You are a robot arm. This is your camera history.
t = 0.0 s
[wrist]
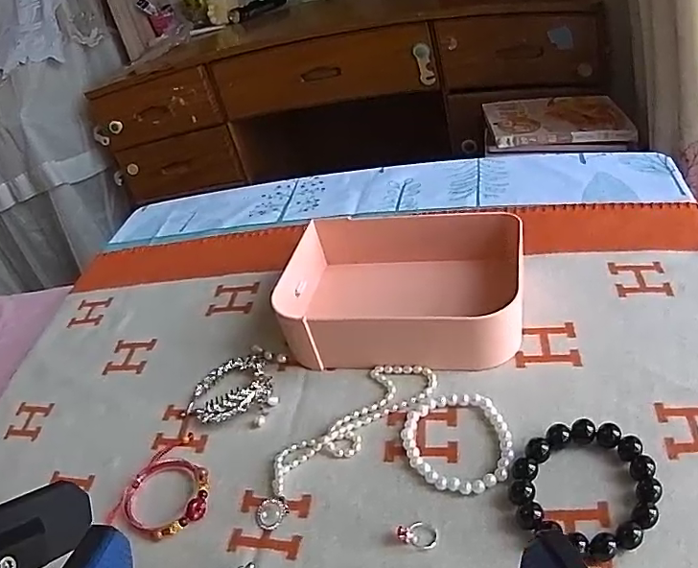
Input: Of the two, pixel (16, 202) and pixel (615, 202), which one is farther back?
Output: pixel (16, 202)
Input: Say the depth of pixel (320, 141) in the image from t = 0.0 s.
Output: 1519 mm
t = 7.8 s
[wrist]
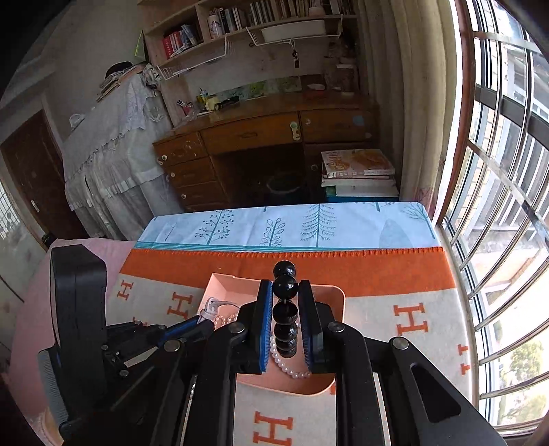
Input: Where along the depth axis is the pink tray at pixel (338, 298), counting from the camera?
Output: 235 mm
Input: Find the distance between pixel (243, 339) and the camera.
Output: 76 mm
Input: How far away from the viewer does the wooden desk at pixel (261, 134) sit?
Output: 893 mm
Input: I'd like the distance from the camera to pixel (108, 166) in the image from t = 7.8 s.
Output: 991 mm
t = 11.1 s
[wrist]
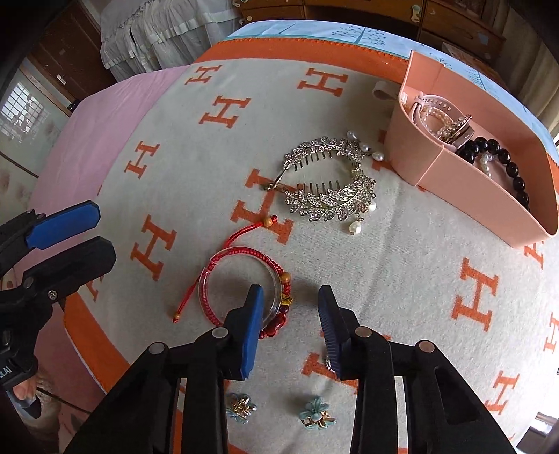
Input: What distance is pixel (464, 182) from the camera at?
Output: 111 mm
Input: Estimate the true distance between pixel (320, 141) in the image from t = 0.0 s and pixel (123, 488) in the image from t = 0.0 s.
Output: 1259 mm
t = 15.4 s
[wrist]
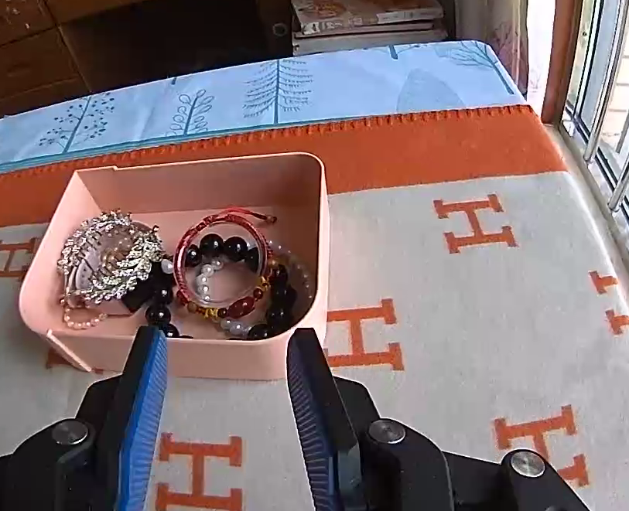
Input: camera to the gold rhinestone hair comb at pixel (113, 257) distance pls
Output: 277 mm
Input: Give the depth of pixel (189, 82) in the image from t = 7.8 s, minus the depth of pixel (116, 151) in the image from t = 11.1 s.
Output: 890 mm
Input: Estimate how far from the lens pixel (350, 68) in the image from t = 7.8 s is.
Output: 755 mm
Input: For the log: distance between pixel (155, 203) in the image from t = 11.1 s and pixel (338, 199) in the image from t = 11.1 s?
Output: 172 mm
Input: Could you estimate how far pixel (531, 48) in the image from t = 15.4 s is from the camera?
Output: 553 mm
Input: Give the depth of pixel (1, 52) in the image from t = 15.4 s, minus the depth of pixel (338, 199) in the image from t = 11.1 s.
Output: 804 mm
